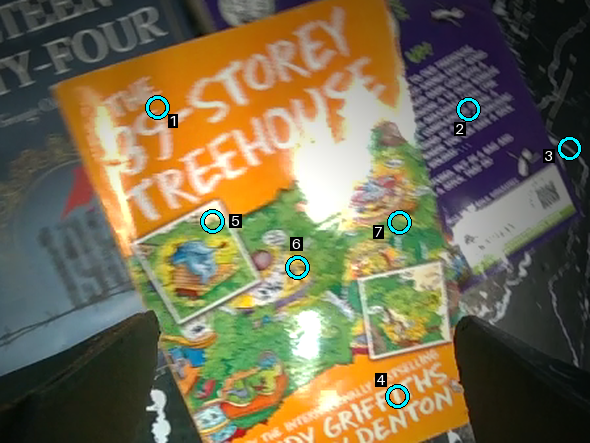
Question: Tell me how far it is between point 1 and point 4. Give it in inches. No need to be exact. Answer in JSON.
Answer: {"result_in": 6}

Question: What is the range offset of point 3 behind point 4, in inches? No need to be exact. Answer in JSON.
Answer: {"result_in": 2}

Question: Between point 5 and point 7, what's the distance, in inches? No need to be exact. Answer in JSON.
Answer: {"result_in": 3}

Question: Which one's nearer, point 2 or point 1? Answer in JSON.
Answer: {"result": "point 1"}

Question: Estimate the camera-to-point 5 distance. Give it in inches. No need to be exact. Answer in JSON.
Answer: {"result_in": 8}

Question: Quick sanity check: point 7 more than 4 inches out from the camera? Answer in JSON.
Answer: {"result": true}

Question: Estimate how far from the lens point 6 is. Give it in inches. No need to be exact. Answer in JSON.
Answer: {"result_in": 8}

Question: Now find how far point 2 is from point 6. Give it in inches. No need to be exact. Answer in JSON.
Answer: {"result_in": 5}

